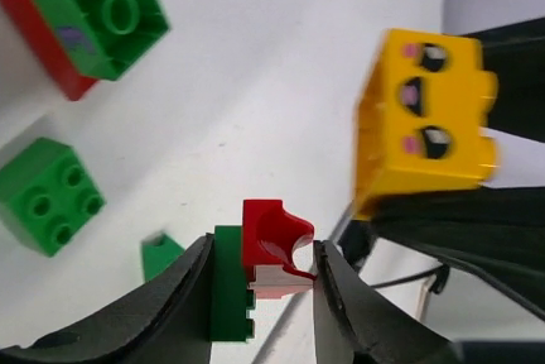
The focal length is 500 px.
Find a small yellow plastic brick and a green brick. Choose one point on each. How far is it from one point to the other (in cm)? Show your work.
Small yellow plastic brick: at (428, 96), depth ≈ 9.6 cm
Green brick: at (102, 10), depth ≈ 15.4 cm
Gap in the image plane ≈ 9.3 cm
Depth gap = 15.4 - 9.6 = 5.8 cm
Straight-line distance = √(gap in the image plane² + depth gap²) = √(9.3² + 5.8²) = 11.0 cm
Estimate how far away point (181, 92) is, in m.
0.253
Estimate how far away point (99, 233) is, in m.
0.228
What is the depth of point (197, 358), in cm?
10.9
